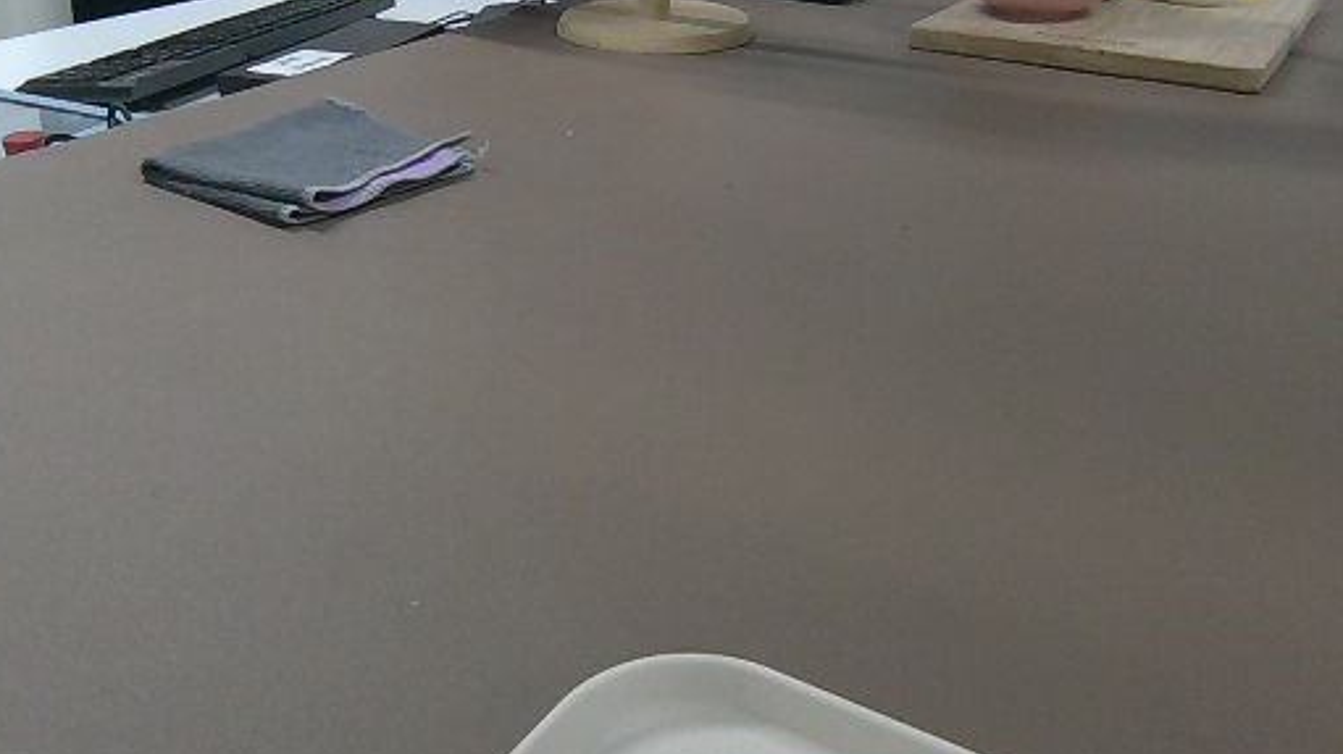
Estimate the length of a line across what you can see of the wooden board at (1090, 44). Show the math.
Physical size ≈ 24.5 cm
Opposite edges: (937, 50), (1297, 38)
Apparent size = sqrt((1297 - 937)^2 + (50 - 38)^2) = 360 px
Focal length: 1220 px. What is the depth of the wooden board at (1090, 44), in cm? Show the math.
Depth = focal length * physical size / apparent size = 1220 * 24.5 / 360 = 83.0 cm
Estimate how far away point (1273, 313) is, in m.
0.479
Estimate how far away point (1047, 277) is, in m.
0.510
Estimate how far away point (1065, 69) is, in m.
0.833
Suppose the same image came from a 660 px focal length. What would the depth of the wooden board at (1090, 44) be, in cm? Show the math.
Depth = focal length * physical size / apparent size = 660 * 24.5 / 360 = 44.9 cm
